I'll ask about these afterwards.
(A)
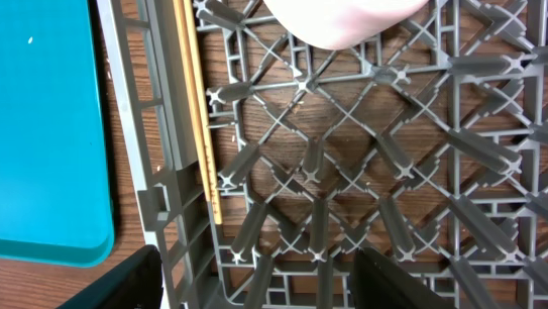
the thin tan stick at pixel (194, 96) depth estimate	260 mm
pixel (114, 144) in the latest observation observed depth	316 mm
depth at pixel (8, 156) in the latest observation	338 mm
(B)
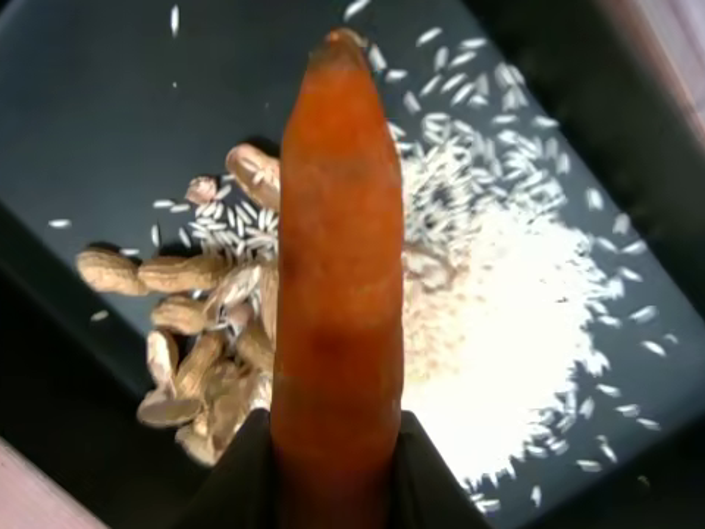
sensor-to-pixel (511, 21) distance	134 mm
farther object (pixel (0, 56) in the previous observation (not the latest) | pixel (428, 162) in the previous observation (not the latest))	Pixel (0, 56) in the previous observation (not the latest)
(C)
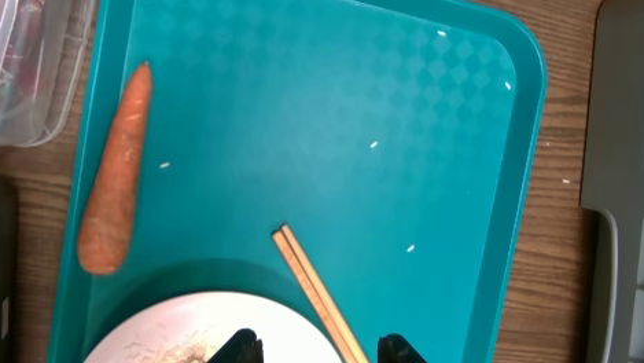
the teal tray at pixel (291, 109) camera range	298 mm
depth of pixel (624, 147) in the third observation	319 mm
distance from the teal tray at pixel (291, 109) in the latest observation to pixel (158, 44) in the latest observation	92 mm
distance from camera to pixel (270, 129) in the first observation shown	276 mm
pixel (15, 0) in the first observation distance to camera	292 mm
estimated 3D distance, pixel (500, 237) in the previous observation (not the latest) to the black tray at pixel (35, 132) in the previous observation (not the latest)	149 mm
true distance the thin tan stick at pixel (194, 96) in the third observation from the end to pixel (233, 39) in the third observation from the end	56 mm
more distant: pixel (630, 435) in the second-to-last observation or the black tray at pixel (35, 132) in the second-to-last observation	Pixel (630, 435) in the second-to-last observation
